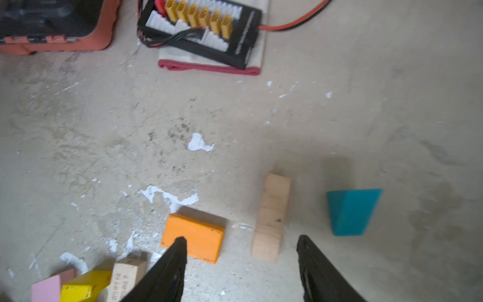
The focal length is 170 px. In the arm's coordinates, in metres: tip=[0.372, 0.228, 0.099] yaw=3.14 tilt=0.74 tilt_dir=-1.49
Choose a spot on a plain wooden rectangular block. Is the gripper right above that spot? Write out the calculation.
Plain wooden rectangular block: pixel (269, 230)
Spot straight below the gripper: (245, 225)
Gap right in the image ≈ 0.023 m
Gap up in the image ≈ -0.002 m
Image right, in the arm's axes = (cos(yaw), sin(yaw)) = (cos(3.14), sin(3.14)) = (-1.000, 0.002)
Image up, in the arm's axes = (-sin(yaw), cos(yaw)) = (-0.002, -1.000)
Move = gap right × image right + gap up × image up = 0.023 × (-1.000, 0.002) + (-0.002) × (-0.002, -1.000) = (-0.023, 0.002) m
Goal = tip + move = (0.372, 0.228) + (-0.023, 0.002) = (0.349, 0.230) m
Length of the move = √((-0.023)² + 0.002²) = 0.023 m
Lined up (within 0.02 m)? 0.023 ≥ 0.02, so no
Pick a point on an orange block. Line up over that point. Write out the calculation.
Orange block: pixel (202, 234)
Spot straight below the gripper: (245, 225)
Gap right in the image ≈ -0.042 m
Gap up in the image ≈ -0.006 m
Image right, in the arm's axes = (cos(yaw), sin(yaw)) = (cos(3.14), sin(3.14)) = (-1.000, 0.002)
Image up, in the arm's axes = (-sin(yaw), cos(yaw)) = (-0.002, -1.000)
Move = gap right × image right + gap up × image up = -0.042 × (-1.000, 0.002) + (-0.006) × (-0.002, -1.000) = (0.042, 0.006) m
Goal = tip + move = (0.372, 0.228) + (0.042, 0.006) = (0.414, 0.234) m
Length of the move = √(0.042² + 0.006²) = 0.042 m
Lined up before moving (within 0.02 m)? 0.042 ≥ 0.02, so no
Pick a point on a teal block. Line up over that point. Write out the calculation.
Teal block: pixel (353, 204)
Spot straight below the gripper: (245, 225)
Gap right in the image ≈ 0.094 m
Gap up in the image ≈ 0.019 m
Image right, in the arm's axes = (cos(yaw), sin(yaw)) = (cos(3.14), sin(3.14)) = (-1.000, 0.002)
Image up, in the arm's axes = (-sin(yaw), cos(yaw)) = (-0.002, -1.000)
Move = gap right × image right + gap up × image up = 0.094 × (-1.000, 0.002) + 0.019 × (-0.002, -1.000) = (-0.094, -0.019) m
Goal = tip + move = (0.372, 0.228) + (-0.094, -0.019) = (0.278, 0.209) m
Length of the move = √((-0.094)² + (-0.019)²) = 0.096 m
Lined up before moving (within 0.02 m)? 0.096 ≥ 0.02, so no
